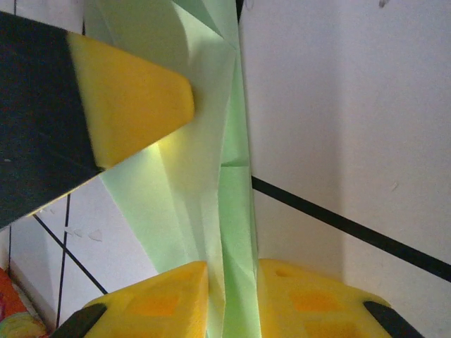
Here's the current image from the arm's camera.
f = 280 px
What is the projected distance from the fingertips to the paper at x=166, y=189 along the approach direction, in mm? 37 mm
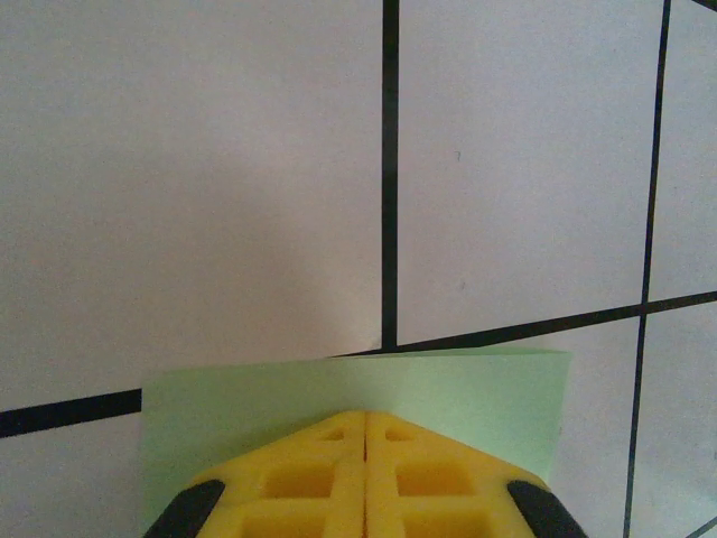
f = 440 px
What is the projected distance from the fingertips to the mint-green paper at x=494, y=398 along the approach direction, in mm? 18 mm
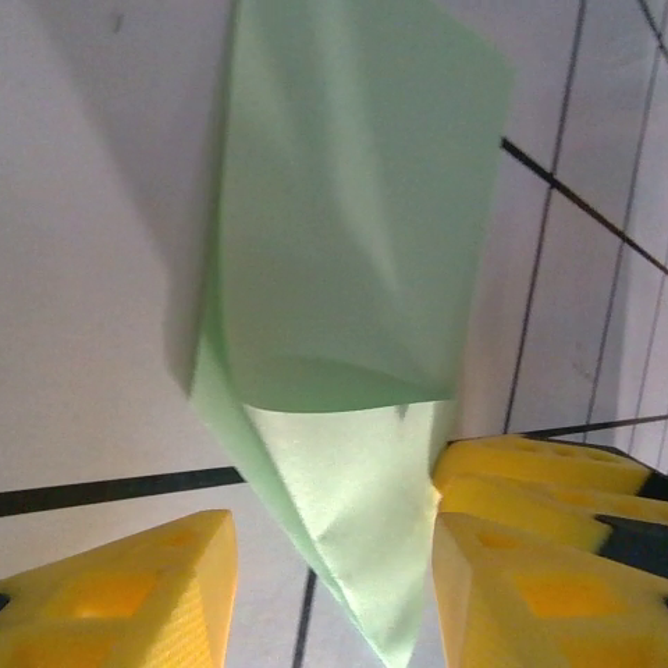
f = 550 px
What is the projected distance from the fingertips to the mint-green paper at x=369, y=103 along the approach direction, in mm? 70 mm
